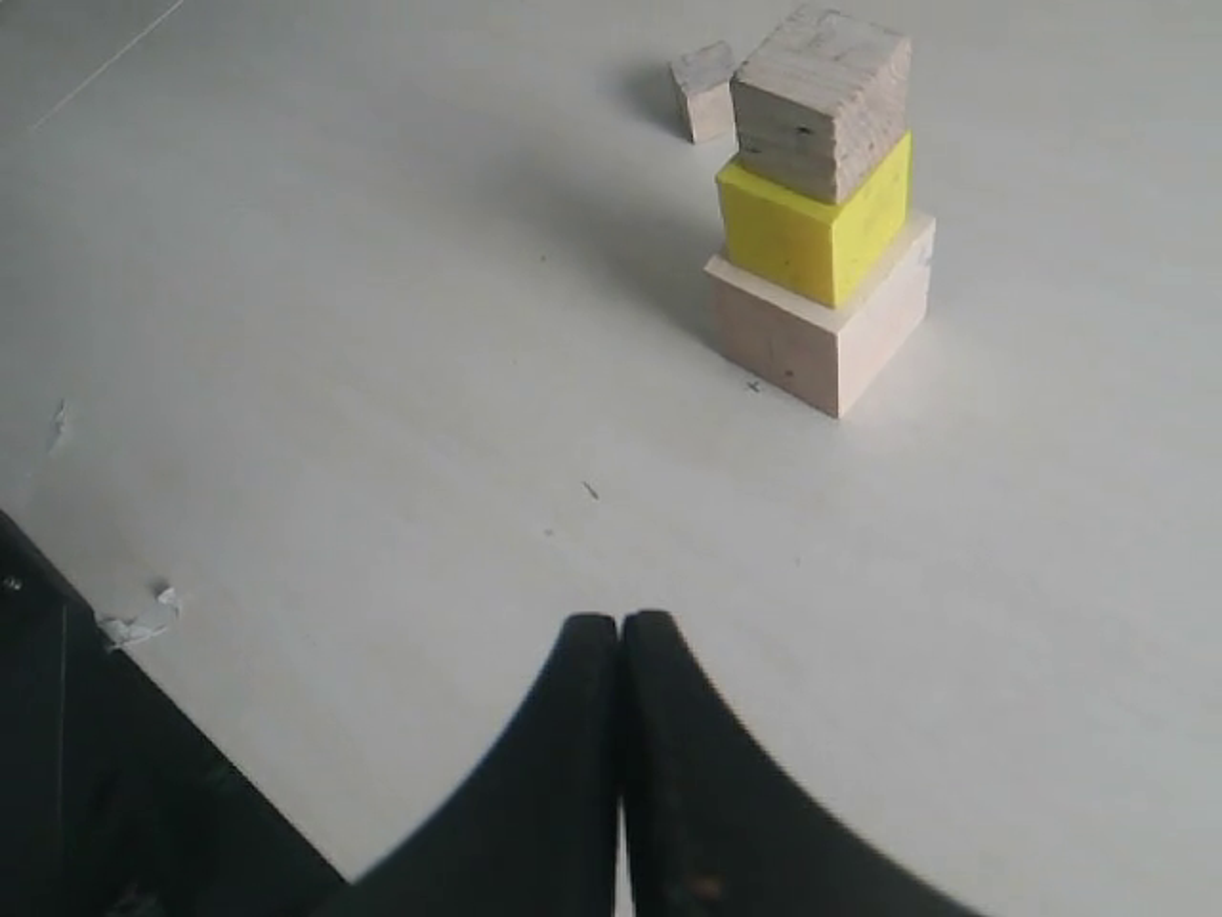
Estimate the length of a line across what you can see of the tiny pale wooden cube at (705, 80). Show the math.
Real span ~ 5.4 cm
Edge pixels: (699, 50), (717, 136)
Span in pixels = sqrt((717 - 699)**2 + (136 - 50)**2) = 88 px
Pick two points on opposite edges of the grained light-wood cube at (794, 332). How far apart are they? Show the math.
Real span ~ 10.8 cm
Edge pixels: (723, 348), (926, 303)
Span in pixels = sqrt((926 - 723)**2 + (348 - 303)**2) = 208 px
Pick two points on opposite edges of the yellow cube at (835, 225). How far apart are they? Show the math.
Real span ~ 8.3 cm
Edge pixels: (728, 242), (906, 214)
Span in pixels = sqrt((906 - 728)**2 + (242 - 214)**2) = 180 px
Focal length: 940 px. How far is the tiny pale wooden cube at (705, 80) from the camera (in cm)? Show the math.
Depth = focal length * real span / span in pixels = 940 * 5.4 / 88 = 57.7 cm
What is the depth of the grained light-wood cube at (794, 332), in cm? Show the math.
Depth = focal length * real span / span in pixels = 940 * 10.8 / 208 = 48.8 cm
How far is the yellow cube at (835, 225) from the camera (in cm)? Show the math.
Depth = focal length * real span / span in pixels = 940 * 8.3 / 180 = 43.3 cm
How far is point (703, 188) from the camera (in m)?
0.595
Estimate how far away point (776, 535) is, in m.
0.471
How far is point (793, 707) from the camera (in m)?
0.429
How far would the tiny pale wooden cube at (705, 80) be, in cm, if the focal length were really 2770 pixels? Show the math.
Depth = focal length * real span / span in pixels = 2770 * 5.4 / 88 = 170.0 cm
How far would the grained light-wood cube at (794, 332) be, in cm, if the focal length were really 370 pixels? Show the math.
Depth = focal length * real span / span in pixels = 370 * 10.8 / 208 = 19.2 cm
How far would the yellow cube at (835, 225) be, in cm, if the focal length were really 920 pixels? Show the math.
Depth = focal length * real span / span in pixels = 920 * 8.3 / 180 = 42.4 cm
